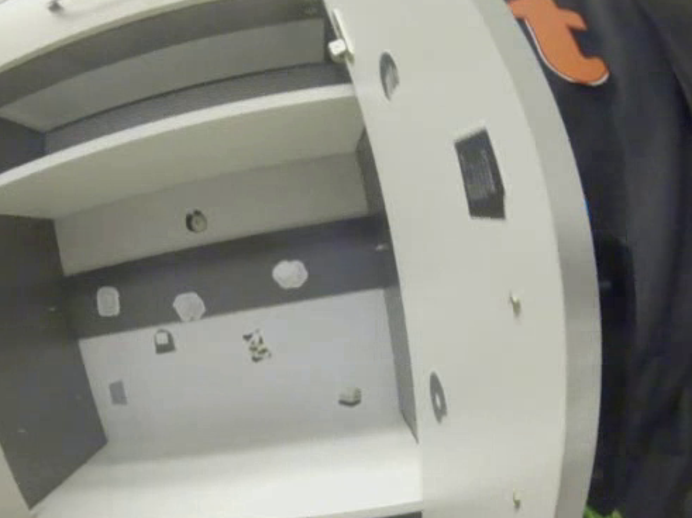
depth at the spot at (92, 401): 0.510 meters
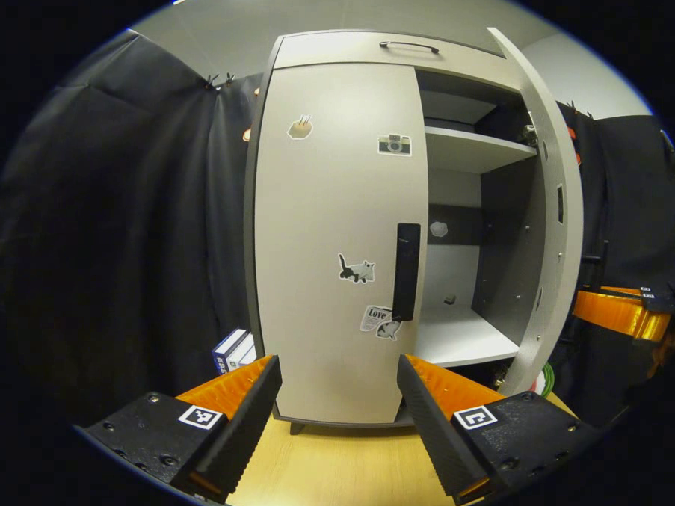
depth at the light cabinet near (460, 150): 0.389 meters
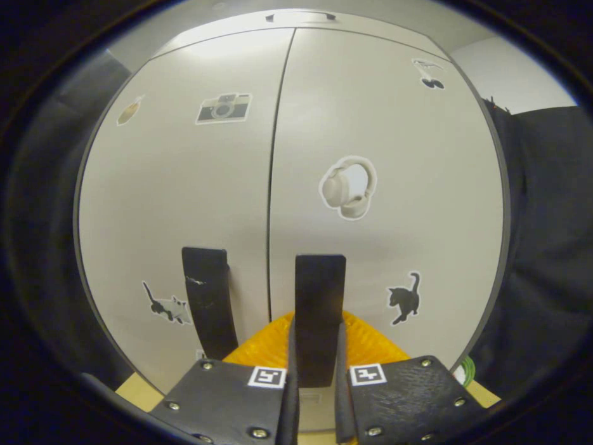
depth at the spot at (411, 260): 0.134 meters
